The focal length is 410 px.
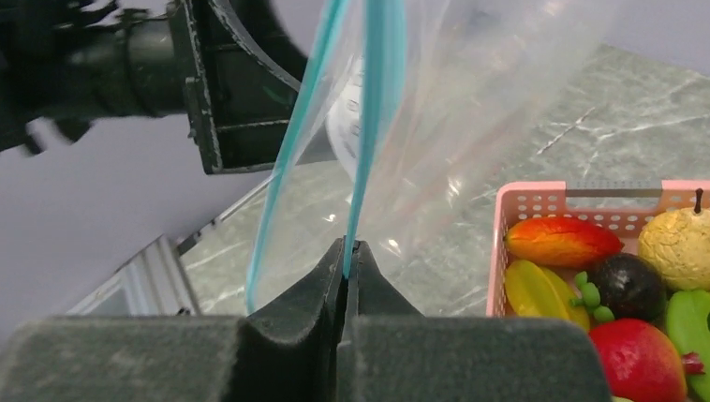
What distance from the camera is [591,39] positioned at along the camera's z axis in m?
0.583

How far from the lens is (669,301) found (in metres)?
0.345

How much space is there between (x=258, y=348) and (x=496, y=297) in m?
0.361

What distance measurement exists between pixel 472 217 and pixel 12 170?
58.5 centimetres

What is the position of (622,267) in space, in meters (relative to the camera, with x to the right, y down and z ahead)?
(0.235, 0.058, 0.348)

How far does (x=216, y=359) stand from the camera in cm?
3.2

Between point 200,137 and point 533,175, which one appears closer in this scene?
point 200,137

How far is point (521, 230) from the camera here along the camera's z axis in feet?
1.314

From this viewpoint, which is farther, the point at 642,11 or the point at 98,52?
the point at 642,11

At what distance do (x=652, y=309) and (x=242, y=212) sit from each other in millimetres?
551

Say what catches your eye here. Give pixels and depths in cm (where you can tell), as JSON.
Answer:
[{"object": "zipper", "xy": [366, 115]}, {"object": "food", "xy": [636, 284], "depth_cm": 33.8}]

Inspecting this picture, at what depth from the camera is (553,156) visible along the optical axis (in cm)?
51.6

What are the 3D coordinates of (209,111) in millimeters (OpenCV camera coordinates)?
(-71, -44, 201)

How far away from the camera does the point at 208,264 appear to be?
62.0 cm

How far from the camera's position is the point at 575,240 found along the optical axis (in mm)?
385

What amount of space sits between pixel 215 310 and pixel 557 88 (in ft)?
1.894

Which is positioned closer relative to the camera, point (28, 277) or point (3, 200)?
point (3, 200)

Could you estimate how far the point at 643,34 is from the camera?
54.0cm
